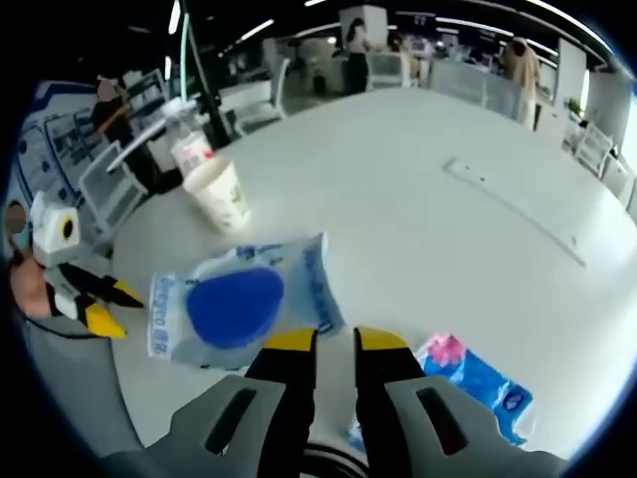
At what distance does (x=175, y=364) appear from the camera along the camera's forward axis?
14.0 cm

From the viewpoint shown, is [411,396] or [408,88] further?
[408,88]

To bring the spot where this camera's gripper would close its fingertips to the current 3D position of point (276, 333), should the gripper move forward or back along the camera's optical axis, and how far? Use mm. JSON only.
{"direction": "forward", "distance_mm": 24}

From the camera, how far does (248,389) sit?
0.049 metres

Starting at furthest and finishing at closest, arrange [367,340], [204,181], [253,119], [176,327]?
[253,119] > [204,181] > [176,327] > [367,340]

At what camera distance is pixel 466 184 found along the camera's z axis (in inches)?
9.97

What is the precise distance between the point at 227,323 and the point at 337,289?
0.343 ft

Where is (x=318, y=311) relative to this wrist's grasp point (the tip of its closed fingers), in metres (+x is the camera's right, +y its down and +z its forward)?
(-0.018, 0.003, 0.024)

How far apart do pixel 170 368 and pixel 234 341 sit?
0.095m

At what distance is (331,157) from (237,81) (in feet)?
13.856

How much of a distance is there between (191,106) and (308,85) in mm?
3991

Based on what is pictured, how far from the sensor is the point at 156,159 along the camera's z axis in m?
1.175

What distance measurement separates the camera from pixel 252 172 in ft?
1.112

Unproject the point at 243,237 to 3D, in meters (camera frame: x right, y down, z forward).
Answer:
(-0.102, 0.004, 0.240)

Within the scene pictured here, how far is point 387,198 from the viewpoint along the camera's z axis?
25.1cm

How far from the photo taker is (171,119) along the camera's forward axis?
7.16 inches

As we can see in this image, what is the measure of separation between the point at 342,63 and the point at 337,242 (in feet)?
12.517

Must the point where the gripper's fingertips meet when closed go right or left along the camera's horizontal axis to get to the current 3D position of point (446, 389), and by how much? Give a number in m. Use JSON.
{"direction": "right", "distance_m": 0.025}

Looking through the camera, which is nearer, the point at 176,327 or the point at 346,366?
the point at 346,366

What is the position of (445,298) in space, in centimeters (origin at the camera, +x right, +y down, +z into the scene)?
(10.3, 5.7, 16.1)

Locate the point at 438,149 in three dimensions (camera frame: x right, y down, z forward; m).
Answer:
(0.197, -0.151, 0.322)

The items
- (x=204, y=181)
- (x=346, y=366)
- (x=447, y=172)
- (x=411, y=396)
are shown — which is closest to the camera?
(x=411, y=396)

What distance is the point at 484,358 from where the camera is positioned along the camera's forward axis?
0.381 ft

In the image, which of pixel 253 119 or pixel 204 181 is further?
pixel 253 119

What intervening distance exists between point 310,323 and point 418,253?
0.401ft

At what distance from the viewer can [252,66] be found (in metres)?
2.942

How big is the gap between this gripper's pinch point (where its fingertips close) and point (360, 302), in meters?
0.048
